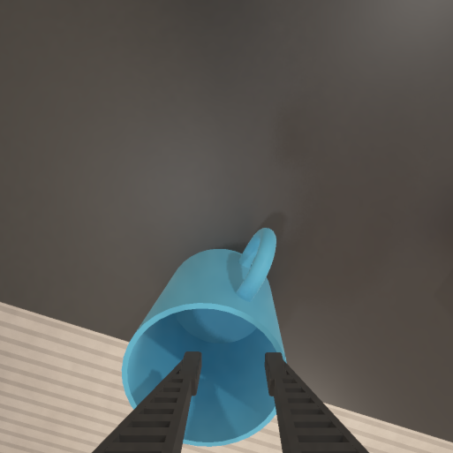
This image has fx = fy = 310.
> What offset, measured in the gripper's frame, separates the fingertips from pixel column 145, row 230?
7.3 centimetres to the left, then 5.1 centimetres up, then 10.7 centimetres forward
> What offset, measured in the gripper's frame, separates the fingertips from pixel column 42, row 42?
13.6 centimetres to the left, then 18.7 centimetres up, then 10.4 centimetres forward
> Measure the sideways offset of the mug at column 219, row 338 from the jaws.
1.4 centimetres to the left
